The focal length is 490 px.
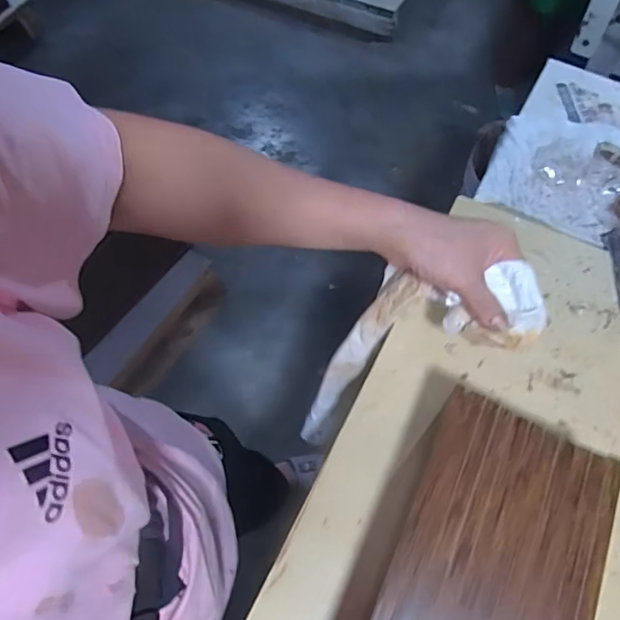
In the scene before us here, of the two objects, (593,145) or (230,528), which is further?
(593,145)

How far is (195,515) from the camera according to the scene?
1.317ft

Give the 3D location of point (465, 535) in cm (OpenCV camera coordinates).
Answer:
(10.9, 15.7, 33.2)

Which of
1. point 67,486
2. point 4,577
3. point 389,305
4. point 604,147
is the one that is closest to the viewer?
point 4,577

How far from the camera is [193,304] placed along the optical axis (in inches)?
57.08

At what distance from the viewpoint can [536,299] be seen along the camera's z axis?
36.6 cm

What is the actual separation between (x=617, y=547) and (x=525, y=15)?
1616 millimetres

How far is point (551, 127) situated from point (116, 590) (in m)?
0.664

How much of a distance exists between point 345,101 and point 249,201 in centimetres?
164.5

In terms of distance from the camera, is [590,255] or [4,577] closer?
[4,577]

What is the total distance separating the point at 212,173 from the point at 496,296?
0.769 ft

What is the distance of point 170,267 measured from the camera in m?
1.345

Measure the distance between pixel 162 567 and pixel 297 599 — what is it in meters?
0.112

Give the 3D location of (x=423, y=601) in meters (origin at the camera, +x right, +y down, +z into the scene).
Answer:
(0.077, 0.196, 0.322)

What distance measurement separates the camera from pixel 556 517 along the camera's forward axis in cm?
33.0

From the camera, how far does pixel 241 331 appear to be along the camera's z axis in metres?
1.458

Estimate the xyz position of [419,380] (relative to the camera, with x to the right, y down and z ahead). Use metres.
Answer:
(0.107, 0.068, 0.467)

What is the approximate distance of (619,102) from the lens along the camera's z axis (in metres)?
0.630

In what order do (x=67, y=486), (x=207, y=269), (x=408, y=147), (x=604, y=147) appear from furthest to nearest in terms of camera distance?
1. (x=408, y=147)
2. (x=207, y=269)
3. (x=604, y=147)
4. (x=67, y=486)

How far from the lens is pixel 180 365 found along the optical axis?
4.571 ft

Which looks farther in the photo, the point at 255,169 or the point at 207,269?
the point at 207,269

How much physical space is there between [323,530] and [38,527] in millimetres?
260

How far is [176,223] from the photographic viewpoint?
0.384m
